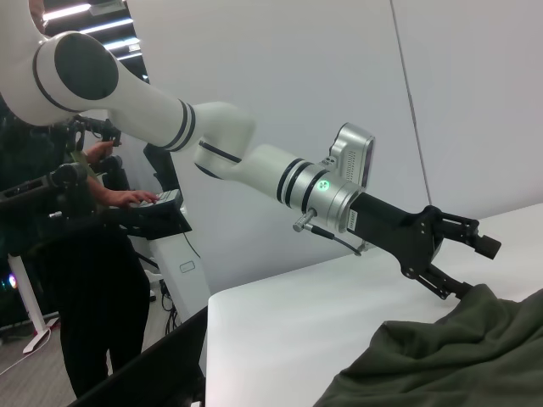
How far back from the lens is the spot at pixel column 318, row 191? (in cm) A rough figure will do. Spell it out. Fifty-nine centimetres.
Is it the spot at pixel column 379, row 87 or the spot at pixel column 297, row 344 that's closer to the camera? The spot at pixel column 297, row 344.
What's the camera's distance to the spot at pixel column 221, row 338? (in cm) A rough figure will do. Spell it out. Sixty-five centimetres.
Please report the distance between the lens and the spot at pixel column 310, row 121. (in cm) A rough figure will do. Spell it out. Eighty-three centimetres.
Now find how far the spot at pixel column 221, row 338 is from the spot at pixel column 310, row 121. (in cm) A rough figure will do. Spell it out. Thirty-eight centimetres.
Less than 110 centimetres between the lens and the spot at pixel column 462, row 64? Write 1 for yes and 0 for no. 1
How far is the spot at pixel column 297, row 344 from the spot at pixel column 379, row 87? (in cm) A rough figure will do. Spell it out. Forty-five centimetres.
